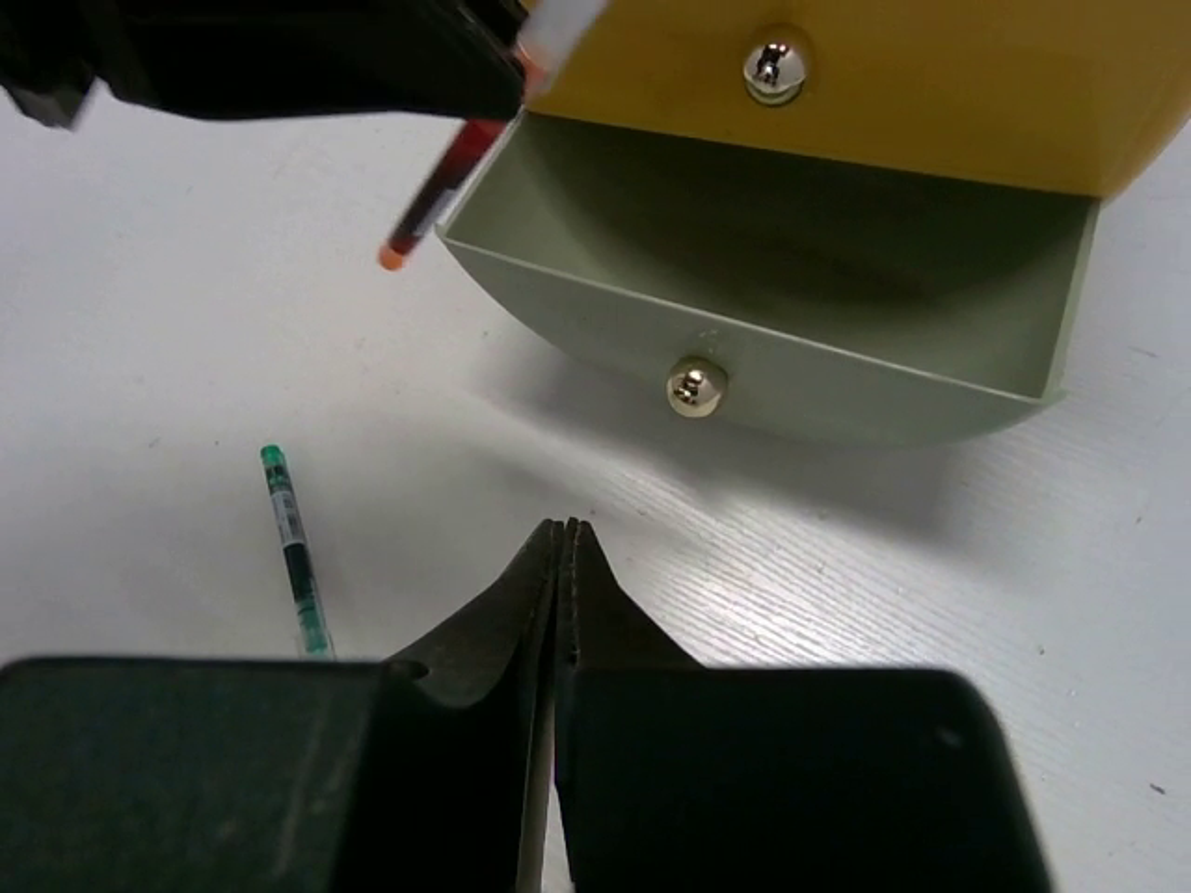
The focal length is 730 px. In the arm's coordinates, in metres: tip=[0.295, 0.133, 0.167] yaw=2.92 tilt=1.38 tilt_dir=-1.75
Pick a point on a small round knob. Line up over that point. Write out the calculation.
Small round knob: at (696, 386)
Where the gripper would land: (656, 682)
Error right in the picture ~ 0.026 m
Error up in the picture ~ 0.091 m
Picture right, in the arm's axes = (cos(yaw), sin(yaw)) = (cos(2.92), sin(2.92)) = (-0.976, 0.220)
Picture up, in the arm's axes = (-sin(yaw), cos(yaw)) = (-0.220, -0.976)
Move = error right * picture right + error up * picture up = 0.026 * (-0.976, 0.220) + 0.091 * (-0.220, -0.976) = (-0.045, -0.083) m
Target = tip + move = (0.295, 0.133) + (-0.045, -0.083) = (0.250, 0.050) m
Distance to move = sqrt((-0.045)**2 + (-0.083)**2) = 0.094 m
Already lined up (within 0.02 m)? 0.094 >= 0.02, so no
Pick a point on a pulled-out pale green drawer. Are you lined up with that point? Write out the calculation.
Pulled-out pale green drawer: at (869, 306)
Where the gripper would land: (656, 682)
Error right in the picture ~ 0.099 m
Error up in the picture ~ 0.145 m
Picture right, in the arm's axes = (cos(yaw), sin(yaw)) = (cos(2.92), sin(2.92)) = (-0.976, 0.220)
Picture up, in the arm's axes = (-sin(yaw), cos(yaw)) = (-0.220, -0.976)
Move = error right * picture right + error up * picture up = 0.099 * (-0.976, 0.220) + 0.145 * (-0.220, -0.976) = (-0.129, -0.120) m
Target = tip + move = (0.295, 0.133) + (-0.129, -0.120) = (0.166, 0.013) m
Distance to move = sqrt((-0.129)**2 + (-0.120)**2) = 0.176 m
Lined up (within 0.02 m)? 0.176 >= 0.02, so no
